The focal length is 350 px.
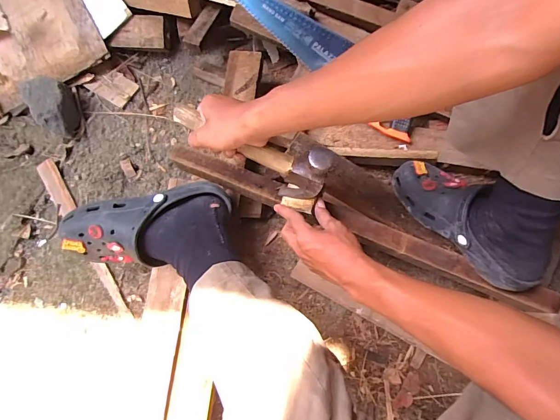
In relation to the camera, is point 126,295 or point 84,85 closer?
point 126,295

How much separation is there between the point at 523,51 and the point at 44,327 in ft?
2.530

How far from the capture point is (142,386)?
58.0 centimetres

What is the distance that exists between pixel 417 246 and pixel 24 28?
2.848 ft

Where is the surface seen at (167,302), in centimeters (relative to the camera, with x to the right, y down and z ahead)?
(-18.3, 14.9, 57.3)

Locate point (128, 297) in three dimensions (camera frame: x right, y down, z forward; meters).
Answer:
(-0.270, 0.156, 0.631)

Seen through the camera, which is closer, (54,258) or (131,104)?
(54,258)

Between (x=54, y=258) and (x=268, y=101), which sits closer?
(x=268, y=101)

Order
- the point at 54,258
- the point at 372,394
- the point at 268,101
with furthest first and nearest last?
the point at 54,258
the point at 372,394
the point at 268,101

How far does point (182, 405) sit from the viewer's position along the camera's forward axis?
54.1 cm

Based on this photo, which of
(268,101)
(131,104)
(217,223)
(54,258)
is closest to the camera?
(268,101)

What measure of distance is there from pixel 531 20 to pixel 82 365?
0.746 metres

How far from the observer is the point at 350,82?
1.055 ft

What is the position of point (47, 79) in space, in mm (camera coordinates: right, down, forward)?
(-447, -251, 680)

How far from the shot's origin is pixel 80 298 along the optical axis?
2.091ft

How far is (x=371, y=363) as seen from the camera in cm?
61.6

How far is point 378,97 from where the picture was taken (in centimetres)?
31.3

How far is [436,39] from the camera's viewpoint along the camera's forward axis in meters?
0.270

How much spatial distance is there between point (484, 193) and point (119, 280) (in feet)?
2.021

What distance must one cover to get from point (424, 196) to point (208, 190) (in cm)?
33.4

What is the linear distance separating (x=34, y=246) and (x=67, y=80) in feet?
1.127

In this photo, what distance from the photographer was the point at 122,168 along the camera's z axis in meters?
0.713

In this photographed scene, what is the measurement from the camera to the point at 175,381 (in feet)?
1.821
